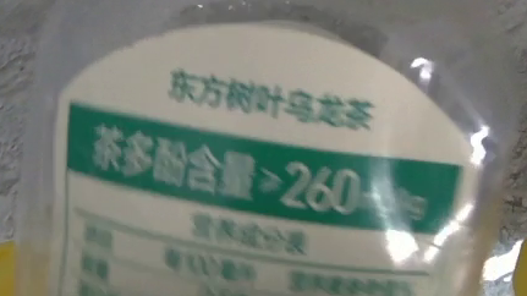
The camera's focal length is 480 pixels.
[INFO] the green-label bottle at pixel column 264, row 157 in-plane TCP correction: Left: 0 centimeters; up: 5 centimeters.
